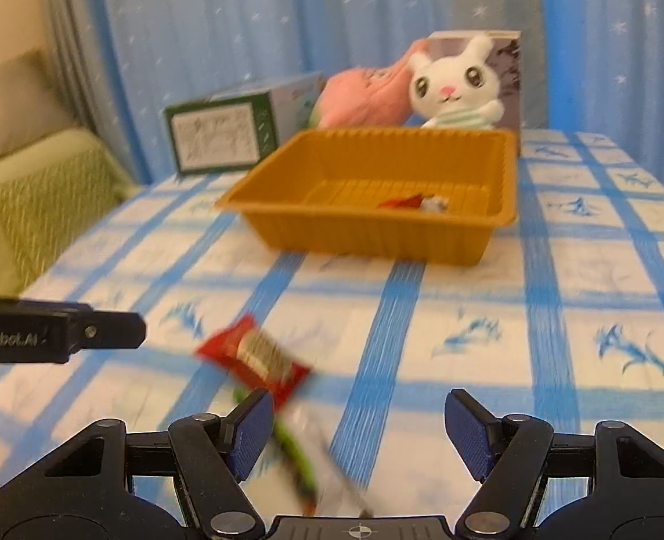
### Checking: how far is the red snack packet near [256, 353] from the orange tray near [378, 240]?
Approximately 0.165 m

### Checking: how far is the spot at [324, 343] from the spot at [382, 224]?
Approximately 0.113 m

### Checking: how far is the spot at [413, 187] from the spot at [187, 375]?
Approximately 0.341 m

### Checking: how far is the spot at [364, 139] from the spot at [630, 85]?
Approximately 0.543 m

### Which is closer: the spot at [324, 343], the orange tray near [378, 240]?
The spot at [324, 343]

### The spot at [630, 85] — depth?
Approximately 0.609 m

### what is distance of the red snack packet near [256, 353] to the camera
Approximately 0.262 m

